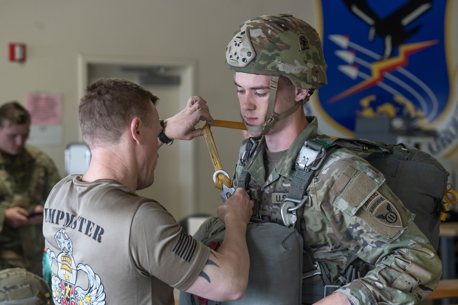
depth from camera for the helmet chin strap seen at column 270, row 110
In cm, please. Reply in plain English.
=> I'd estimate 178 cm.
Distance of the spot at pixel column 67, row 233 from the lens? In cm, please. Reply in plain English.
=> Looks like 151 cm.
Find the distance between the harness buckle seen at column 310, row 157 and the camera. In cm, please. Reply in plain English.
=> About 171 cm from the camera.
